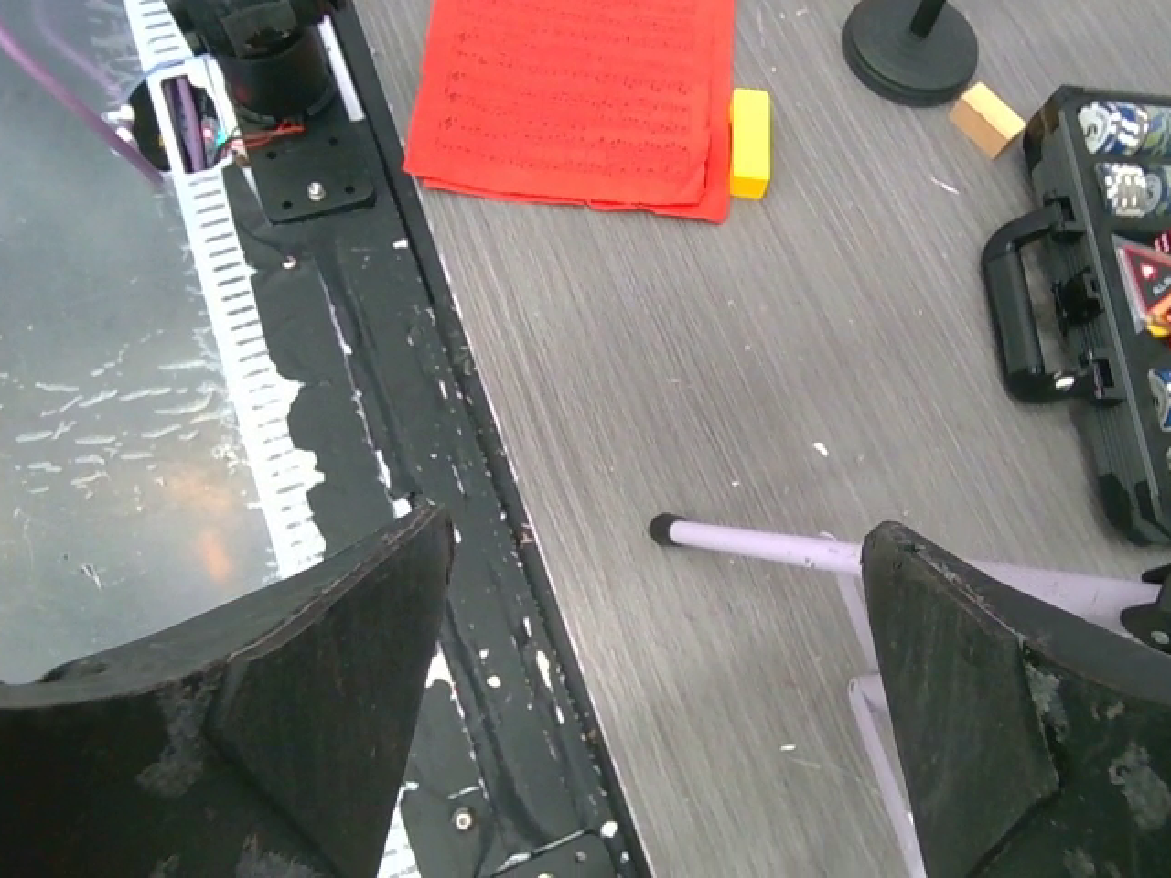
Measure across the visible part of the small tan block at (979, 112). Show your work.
True size ≈ 5.0 cm
Edges: (963, 96), (1009, 143)
Apparent size = √((1009 − 963)² + (143 − 96)²) = 66 px
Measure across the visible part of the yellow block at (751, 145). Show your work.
True size ≈ 8.1 cm
Edges: (751, 90), (751, 198)
Apparent size = 198 − 90 = 108 px
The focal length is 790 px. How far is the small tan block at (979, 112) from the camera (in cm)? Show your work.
Distance from the camera = focal length × true size ÷ apparent size = 790 × 5.0 ÷ 66 = 59.8 cm
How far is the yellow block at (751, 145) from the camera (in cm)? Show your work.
Distance from the camera = focal length × true size ÷ apparent size = 790 × 8.1 ÷ 108 = 59.2 cm
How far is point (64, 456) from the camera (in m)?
0.45
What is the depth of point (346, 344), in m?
0.49
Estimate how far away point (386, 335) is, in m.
0.50
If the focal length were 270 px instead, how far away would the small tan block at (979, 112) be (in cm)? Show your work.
Distance from the camera = focal length × true size ÷ apparent size = 270 × 5.0 ÷ 66 = 20.5 cm
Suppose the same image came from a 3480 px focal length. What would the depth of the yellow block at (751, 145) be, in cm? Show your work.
Distance from the camera = focal length × true size ÷ apparent size = 3480 × 8.1 ÷ 108 = 261.0 cm
